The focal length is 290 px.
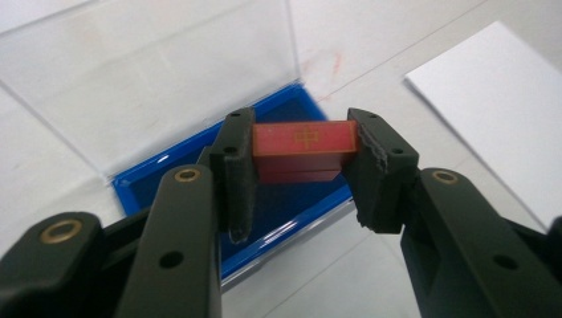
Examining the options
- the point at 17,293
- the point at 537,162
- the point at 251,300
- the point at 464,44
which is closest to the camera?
the point at 17,293

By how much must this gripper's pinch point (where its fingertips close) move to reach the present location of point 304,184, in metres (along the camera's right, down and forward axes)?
(0.009, 0.020, 0.062)

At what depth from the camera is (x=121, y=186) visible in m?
0.166

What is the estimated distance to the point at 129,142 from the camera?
0.633 ft

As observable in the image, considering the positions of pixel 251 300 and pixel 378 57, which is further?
pixel 378 57

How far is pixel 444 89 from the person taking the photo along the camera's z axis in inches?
8.27

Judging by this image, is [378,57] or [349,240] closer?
[349,240]

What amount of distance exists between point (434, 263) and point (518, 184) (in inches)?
6.47

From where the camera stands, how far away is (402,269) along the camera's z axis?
16.8 centimetres

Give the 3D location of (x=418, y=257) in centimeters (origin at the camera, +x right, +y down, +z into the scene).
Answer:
(3.6, 2.6, 7.4)

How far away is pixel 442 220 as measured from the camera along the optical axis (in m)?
0.062

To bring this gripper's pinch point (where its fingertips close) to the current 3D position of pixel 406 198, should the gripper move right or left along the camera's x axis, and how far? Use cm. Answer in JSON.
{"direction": "right", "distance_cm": 3.1}

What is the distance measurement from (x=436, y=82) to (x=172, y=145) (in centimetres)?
19.5

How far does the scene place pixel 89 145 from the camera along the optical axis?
0.629 feet

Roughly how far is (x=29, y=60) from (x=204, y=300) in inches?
10.33

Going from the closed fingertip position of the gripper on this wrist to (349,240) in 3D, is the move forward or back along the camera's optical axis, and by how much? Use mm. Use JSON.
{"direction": "forward", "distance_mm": 65}

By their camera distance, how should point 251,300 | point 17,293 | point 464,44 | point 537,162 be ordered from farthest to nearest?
1. point 464,44
2. point 537,162
3. point 251,300
4. point 17,293

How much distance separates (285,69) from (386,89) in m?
0.076

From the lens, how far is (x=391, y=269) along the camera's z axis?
0.167m

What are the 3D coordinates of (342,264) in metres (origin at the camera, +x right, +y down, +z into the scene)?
(0.036, 0.062, 0.168)

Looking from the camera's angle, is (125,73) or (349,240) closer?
(349,240)

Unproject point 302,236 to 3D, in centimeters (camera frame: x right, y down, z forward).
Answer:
(1.3, 4.7, 17.3)

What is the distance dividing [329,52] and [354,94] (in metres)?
0.042

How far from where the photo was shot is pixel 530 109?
0.678ft

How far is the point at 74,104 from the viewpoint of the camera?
0.664 feet

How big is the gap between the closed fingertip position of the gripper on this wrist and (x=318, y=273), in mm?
93

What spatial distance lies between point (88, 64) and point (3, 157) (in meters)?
0.084
